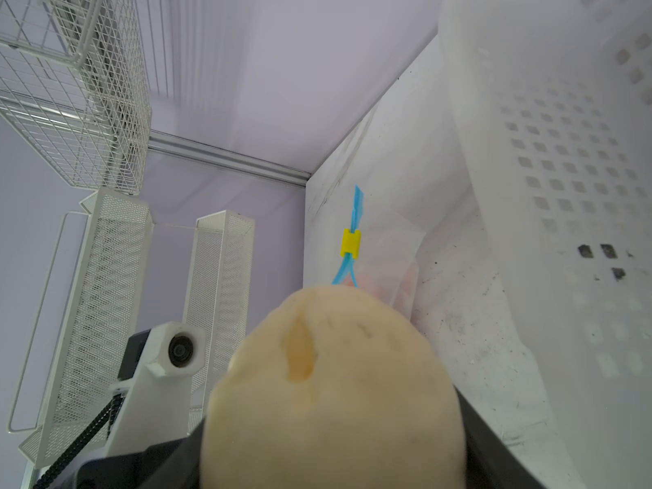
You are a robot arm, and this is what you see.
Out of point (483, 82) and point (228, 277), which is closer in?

Point (483, 82).

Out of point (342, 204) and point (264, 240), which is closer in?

Point (342, 204).

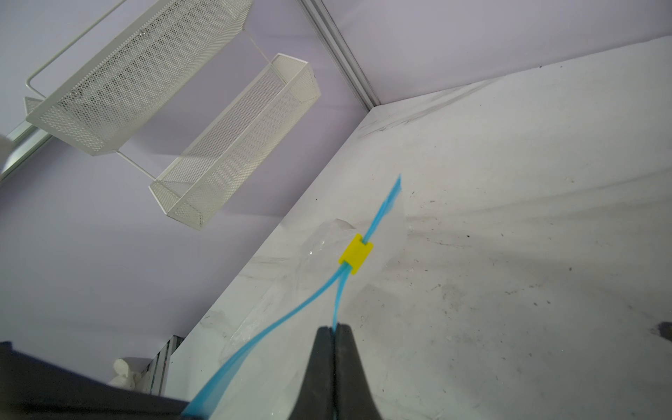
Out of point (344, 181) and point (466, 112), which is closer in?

Point (466, 112).

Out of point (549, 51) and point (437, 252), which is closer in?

Point (437, 252).

